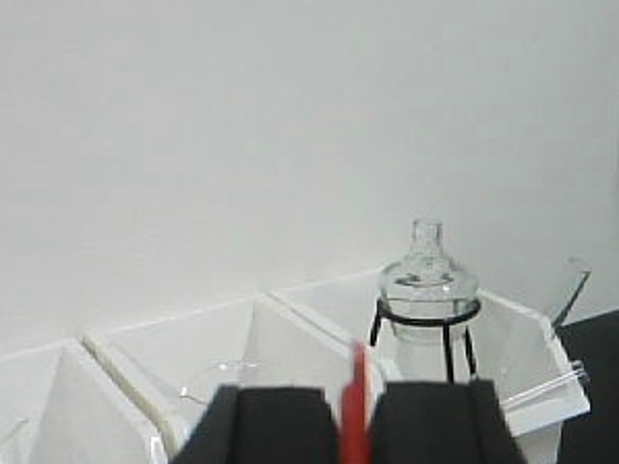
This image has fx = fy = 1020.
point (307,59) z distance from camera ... 33 in
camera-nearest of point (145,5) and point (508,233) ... point (145,5)
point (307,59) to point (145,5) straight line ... 6 in
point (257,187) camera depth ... 33 in
